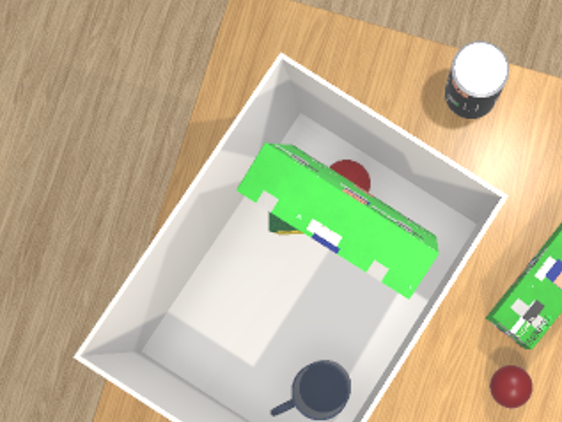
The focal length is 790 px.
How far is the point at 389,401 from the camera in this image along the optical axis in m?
1.038

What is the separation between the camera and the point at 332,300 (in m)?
1.065

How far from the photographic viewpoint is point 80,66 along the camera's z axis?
199.9cm

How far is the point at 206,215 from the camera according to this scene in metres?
0.990

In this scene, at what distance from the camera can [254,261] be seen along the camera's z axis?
1.086 metres

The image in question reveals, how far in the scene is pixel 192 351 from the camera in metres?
1.077

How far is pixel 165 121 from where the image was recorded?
76.90 inches

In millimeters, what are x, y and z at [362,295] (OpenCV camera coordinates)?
(111, 115, 1061)

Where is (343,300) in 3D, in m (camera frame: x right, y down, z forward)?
(0.084, 0.122, 1.063)

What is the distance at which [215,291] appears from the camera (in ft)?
3.563

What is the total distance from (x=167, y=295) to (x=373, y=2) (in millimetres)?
1151

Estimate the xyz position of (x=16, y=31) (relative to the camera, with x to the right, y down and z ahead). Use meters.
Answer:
(-0.621, -0.427, 2.031)

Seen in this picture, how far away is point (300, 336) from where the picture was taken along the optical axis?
3.486ft
